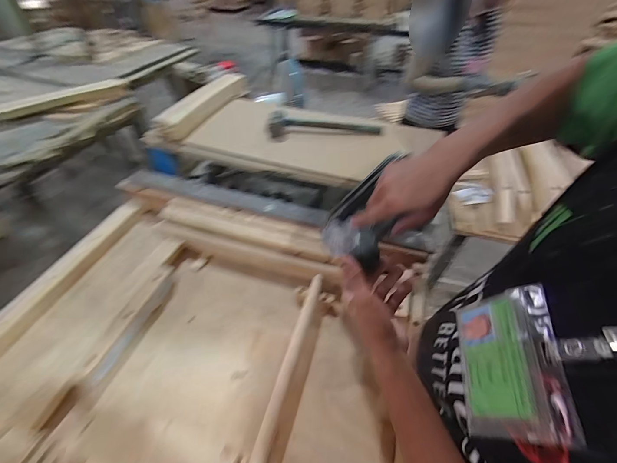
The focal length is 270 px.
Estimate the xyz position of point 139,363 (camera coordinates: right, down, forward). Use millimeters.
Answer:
(-306, 240, 498)

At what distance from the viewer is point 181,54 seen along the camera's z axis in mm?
1674

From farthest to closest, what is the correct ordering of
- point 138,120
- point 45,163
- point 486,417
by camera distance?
point 138,120
point 45,163
point 486,417

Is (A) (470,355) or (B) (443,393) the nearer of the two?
(A) (470,355)

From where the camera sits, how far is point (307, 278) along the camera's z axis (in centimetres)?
60.7

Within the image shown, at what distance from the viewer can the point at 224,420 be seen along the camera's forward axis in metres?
0.445

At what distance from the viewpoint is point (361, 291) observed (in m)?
0.356

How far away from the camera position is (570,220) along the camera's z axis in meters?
0.232

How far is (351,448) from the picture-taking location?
420mm

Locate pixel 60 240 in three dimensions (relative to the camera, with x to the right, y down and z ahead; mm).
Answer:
(-1593, 60, 1764)

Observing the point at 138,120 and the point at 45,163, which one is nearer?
the point at 45,163

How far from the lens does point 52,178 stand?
1.926m

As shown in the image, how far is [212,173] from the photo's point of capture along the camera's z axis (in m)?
0.843

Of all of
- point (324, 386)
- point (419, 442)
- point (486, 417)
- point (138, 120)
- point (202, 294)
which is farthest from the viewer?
point (138, 120)

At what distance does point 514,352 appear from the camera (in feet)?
0.672

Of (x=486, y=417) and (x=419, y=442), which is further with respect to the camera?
(x=419, y=442)

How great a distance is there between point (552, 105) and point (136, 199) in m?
0.857

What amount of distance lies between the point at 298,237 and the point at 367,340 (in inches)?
12.62

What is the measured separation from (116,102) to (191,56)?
2.667ft

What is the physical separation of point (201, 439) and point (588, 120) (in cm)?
68.3

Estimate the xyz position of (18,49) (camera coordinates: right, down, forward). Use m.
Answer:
(-1.678, -1.055, 1.590)

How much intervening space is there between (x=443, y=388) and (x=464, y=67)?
133.7 cm

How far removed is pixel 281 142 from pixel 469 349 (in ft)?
2.169
